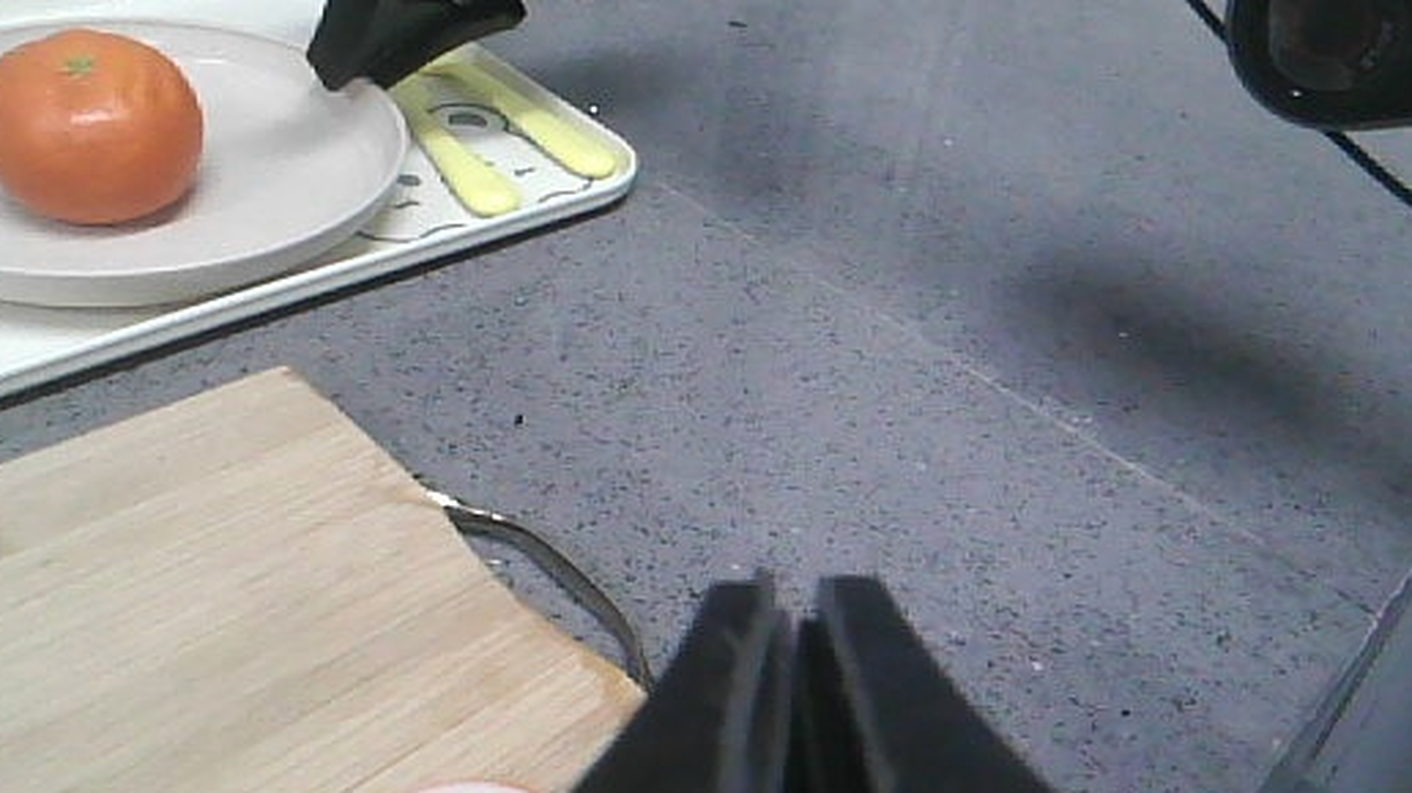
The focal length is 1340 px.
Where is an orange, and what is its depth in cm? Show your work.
Location: (83, 116)
Edge pixels: (87, 31), (87, 222)
Size in the image = 222 - 31 = 191 px
Physical size ≈ 6.7 cm
Depth = focal length · physical size / size in the image = 1340 · 6.7 / 191 = 47.0 cm
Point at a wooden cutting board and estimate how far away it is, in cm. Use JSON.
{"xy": [209, 633], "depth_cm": 33.6}
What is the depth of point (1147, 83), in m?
0.79
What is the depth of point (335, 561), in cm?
36.1
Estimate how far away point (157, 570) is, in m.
0.35
